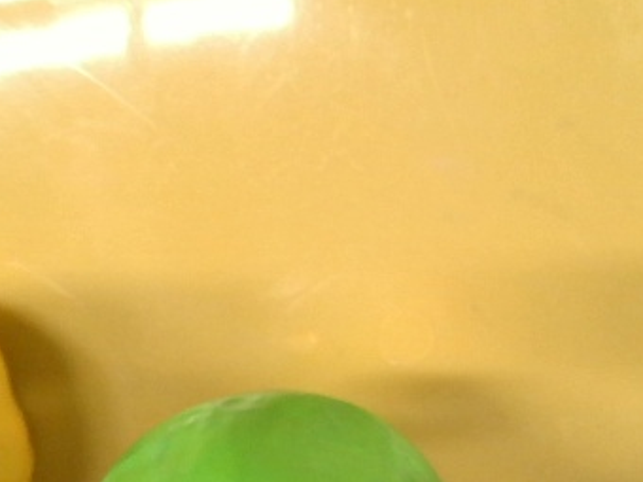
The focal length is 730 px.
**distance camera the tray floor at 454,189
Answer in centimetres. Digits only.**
19.6

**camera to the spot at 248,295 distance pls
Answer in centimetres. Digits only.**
20.8

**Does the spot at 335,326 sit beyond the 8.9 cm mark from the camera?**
Yes.

